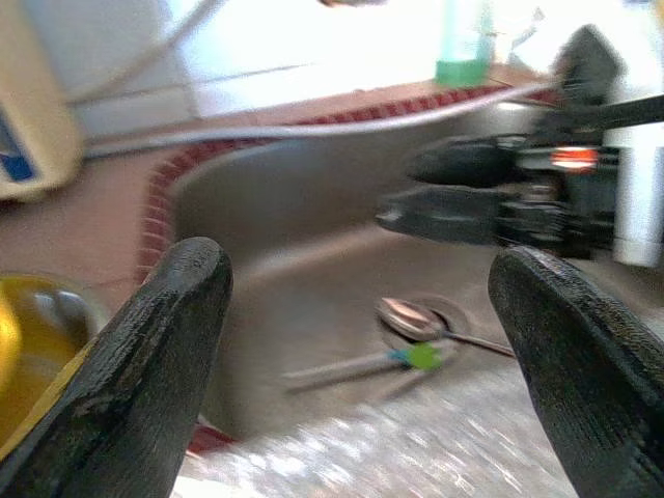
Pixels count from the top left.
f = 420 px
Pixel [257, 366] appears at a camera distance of 0.367 meters.
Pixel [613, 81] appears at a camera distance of 0.151 meters.
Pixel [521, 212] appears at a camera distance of 0.171 meters.
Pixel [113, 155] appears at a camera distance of 0.387 meters.
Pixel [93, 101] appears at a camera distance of 0.412 meters.
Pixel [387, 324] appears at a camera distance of 0.408 meters.
